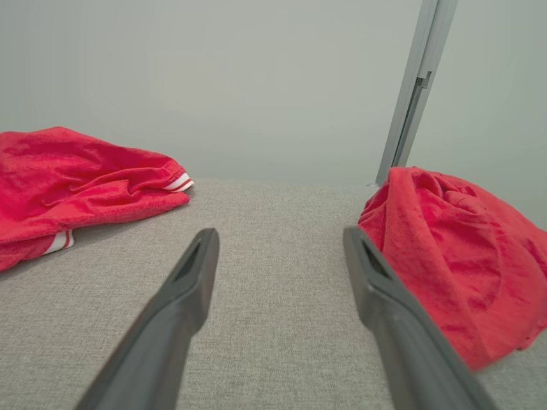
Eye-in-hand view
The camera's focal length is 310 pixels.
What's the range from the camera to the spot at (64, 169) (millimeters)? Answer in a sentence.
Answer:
It's about 316 millimetres away.
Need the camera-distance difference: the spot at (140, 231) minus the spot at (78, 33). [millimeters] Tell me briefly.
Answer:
About -302 millimetres.
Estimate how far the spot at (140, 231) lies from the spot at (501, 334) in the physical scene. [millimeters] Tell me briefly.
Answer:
Roughly 309 millimetres.
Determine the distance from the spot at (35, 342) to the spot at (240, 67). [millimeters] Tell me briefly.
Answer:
About 581 millimetres apart.
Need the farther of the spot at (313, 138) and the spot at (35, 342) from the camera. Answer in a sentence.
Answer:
I'd go with the spot at (313, 138).
